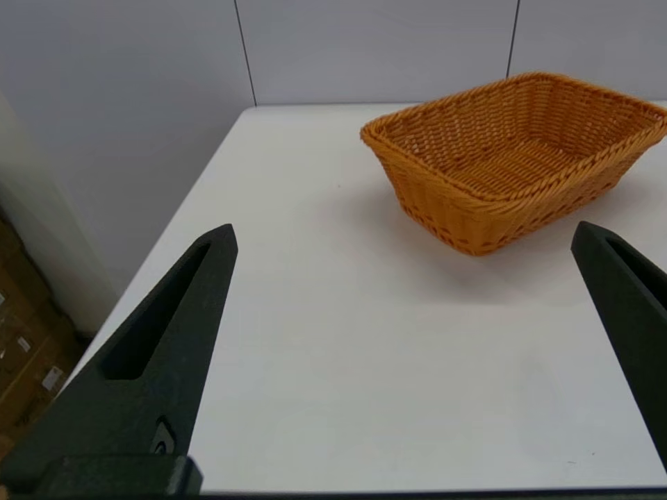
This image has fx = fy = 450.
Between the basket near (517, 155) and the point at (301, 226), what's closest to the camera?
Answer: The point at (301, 226).
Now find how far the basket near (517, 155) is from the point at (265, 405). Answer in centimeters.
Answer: 42.6 centimeters.
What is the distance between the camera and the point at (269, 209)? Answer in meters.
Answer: 0.498 meters.
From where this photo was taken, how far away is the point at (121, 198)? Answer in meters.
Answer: 0.884 meters.
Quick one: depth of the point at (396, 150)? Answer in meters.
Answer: 0.409 meters.
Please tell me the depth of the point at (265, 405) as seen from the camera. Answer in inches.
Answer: 12.3 inches.
